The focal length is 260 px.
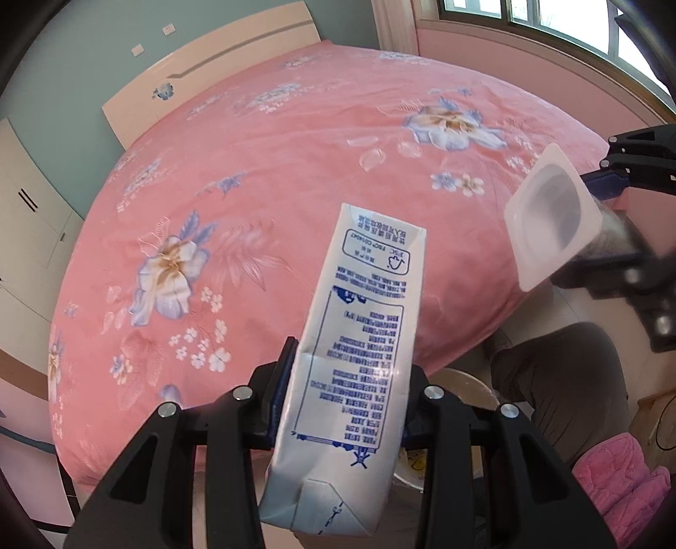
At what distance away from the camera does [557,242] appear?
9.1 cm

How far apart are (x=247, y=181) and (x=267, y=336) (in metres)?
0.32

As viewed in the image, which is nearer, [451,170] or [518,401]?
[451,170]

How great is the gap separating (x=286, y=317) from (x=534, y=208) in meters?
0.25

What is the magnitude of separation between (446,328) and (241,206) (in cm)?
37.6

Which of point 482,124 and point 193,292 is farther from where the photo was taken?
point 482,124

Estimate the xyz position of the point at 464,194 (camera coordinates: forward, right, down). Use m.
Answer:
(0.316, 0.172, -0.119)

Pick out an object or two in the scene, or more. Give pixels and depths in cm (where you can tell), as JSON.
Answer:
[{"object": "window", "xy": [549, 20]}, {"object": "pink garment", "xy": [625, 477]}, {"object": "pink flowered bed", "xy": [295, 168], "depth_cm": 43.9}]

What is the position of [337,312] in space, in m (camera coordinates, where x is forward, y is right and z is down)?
(0.083, -0.001, 0.010)

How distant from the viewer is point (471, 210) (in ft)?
0.99

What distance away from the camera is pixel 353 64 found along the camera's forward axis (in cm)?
82.1

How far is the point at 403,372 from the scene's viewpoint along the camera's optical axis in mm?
78

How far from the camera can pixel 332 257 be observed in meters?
0.09

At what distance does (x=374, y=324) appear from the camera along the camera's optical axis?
84 millimetres

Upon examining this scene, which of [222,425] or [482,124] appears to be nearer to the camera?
[222,425]

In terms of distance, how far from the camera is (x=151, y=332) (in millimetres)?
322

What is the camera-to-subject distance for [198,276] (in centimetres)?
34.9

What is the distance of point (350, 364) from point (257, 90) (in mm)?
1272
